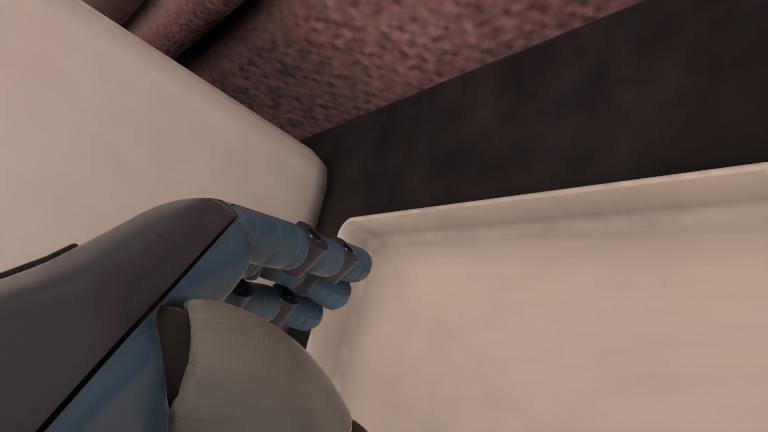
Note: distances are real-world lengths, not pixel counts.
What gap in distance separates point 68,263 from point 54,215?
0.671 ft

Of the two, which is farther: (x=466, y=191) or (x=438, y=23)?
(x=438, y=23)

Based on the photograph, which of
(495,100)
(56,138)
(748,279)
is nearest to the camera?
(748,279)

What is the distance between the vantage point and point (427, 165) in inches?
12.40

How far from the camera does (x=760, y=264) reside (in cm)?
16.9

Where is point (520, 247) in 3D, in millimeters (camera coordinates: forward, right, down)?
(238, 67, 16)

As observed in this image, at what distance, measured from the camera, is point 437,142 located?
31.8 cm

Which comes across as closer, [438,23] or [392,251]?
[392,251]

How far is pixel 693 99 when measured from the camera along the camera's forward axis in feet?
0.697

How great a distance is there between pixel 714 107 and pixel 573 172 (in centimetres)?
6.3

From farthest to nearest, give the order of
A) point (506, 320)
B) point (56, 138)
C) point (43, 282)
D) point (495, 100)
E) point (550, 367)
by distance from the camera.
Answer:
point (495, 100) > point (56, 138) > point (506, 320) > point (550, 367) > point (43, 282)

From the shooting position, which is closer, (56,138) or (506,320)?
(506,320)

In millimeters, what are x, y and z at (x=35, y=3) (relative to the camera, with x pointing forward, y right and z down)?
(248, -180, -110)

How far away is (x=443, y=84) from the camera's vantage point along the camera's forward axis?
1.114 ft

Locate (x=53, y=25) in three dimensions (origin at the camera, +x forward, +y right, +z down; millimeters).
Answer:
(253, -174, -100)

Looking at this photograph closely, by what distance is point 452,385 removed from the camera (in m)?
0.232

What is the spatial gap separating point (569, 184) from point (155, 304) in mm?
208

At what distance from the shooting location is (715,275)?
17.6 cm

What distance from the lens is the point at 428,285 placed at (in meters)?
0.268

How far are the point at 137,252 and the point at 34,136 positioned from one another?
0.212 m

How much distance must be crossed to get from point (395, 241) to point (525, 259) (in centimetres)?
9.1

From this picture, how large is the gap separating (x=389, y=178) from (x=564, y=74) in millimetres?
130

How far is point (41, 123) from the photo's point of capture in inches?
9.57
